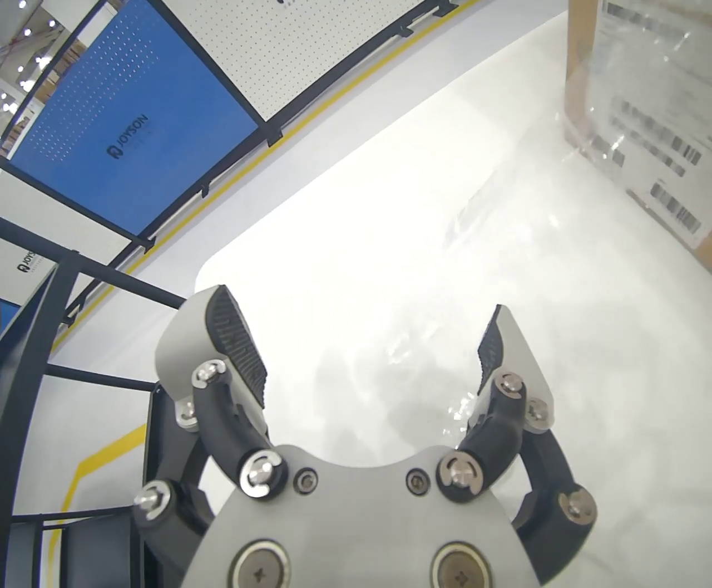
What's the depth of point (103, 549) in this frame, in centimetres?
96.0 centimetres

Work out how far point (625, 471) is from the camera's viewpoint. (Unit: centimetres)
10.9 centimetres

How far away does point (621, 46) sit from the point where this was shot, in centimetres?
11.3 centimetres

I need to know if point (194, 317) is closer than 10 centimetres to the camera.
Yes

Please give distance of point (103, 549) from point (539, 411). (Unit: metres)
1.773 metres

